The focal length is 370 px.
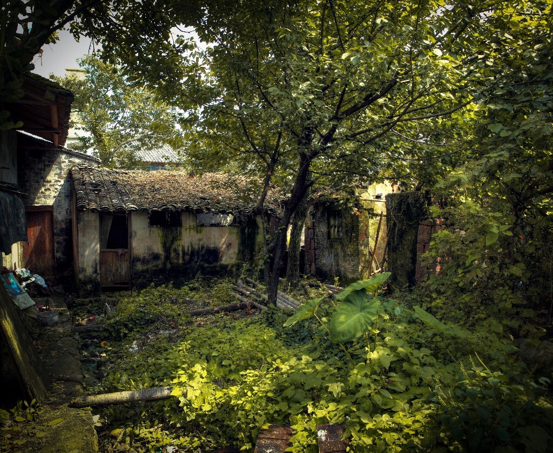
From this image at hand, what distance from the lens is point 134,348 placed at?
264 inches

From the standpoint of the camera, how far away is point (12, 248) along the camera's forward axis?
982cm

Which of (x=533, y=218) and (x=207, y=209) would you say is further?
(x=207, y=209)

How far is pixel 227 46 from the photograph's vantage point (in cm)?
652

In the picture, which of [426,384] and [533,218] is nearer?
[426,384]

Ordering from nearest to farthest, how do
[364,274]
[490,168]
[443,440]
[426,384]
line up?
[443,440] < [426,384] < [490,168] < [364,274]

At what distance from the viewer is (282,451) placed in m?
2.97

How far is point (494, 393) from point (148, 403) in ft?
12.0

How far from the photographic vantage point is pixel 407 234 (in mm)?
7691

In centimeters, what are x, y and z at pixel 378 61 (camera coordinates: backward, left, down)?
(-495, -137, -222)

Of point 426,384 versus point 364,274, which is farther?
point 364,274

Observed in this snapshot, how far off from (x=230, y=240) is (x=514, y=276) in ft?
32.5

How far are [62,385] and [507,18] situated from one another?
753 cm

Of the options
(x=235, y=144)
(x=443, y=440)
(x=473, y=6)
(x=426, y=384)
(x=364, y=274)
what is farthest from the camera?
(x=364, y=274)

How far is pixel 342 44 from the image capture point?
19.0 ft

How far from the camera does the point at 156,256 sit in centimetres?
1212

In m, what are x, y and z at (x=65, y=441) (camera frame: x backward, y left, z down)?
(-3.46, 1.99, 2.03)

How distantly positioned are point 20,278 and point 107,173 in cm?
495

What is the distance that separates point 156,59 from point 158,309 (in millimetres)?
5358

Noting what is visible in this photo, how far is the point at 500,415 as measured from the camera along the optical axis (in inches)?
89.7

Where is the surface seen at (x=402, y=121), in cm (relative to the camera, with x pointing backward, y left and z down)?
(-660, -227, -189)

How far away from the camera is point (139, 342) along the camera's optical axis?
6969 mm

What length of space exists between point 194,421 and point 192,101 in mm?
5282
